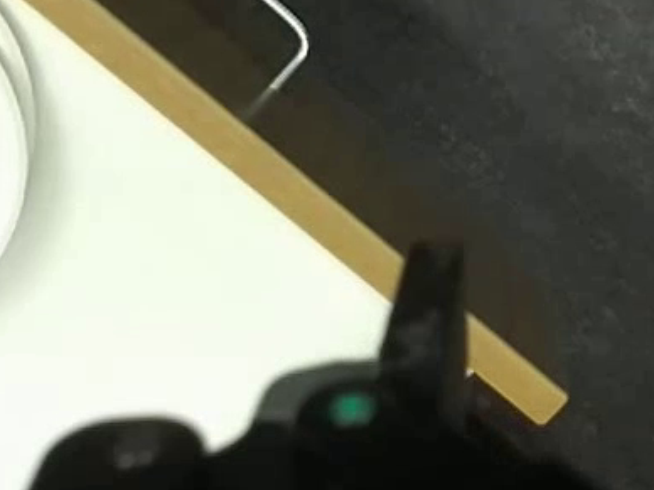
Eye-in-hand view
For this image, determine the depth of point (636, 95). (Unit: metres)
About 1.235 m from the camera.
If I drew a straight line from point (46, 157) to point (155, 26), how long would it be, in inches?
Around 5.9 in, point to point.
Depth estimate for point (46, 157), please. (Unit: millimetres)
633 mm, roughly.
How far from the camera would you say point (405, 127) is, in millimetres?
Maybe 1276 mm.
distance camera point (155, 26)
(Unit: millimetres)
It's roughly 506 mm from the lens.
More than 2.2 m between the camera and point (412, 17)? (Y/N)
N
